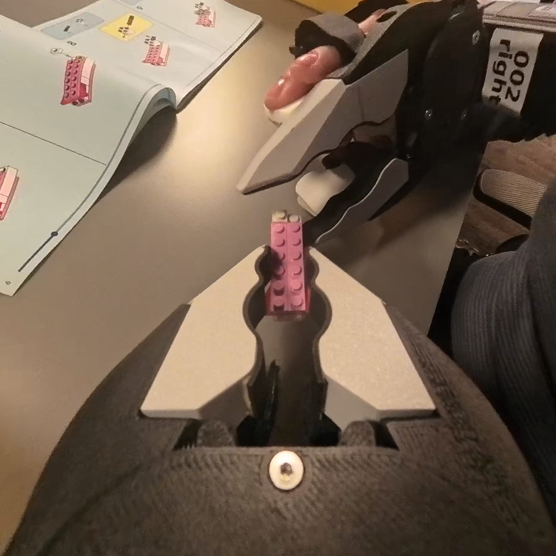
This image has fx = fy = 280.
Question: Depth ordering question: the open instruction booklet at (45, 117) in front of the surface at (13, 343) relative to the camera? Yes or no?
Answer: no

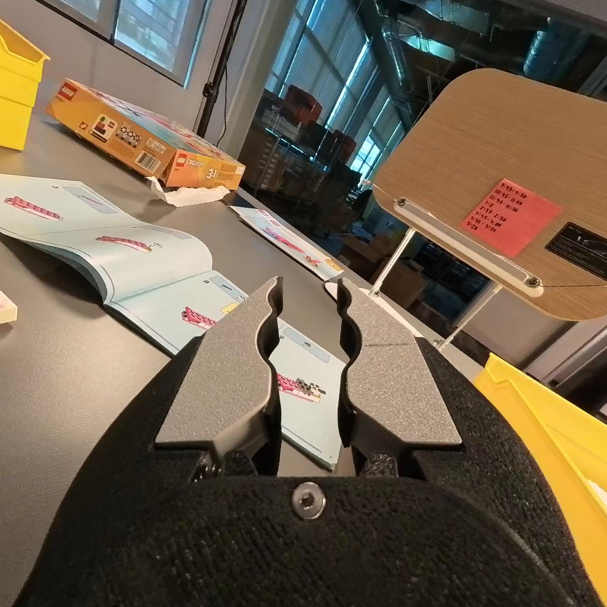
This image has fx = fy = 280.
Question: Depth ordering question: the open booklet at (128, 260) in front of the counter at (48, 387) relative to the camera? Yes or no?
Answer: no

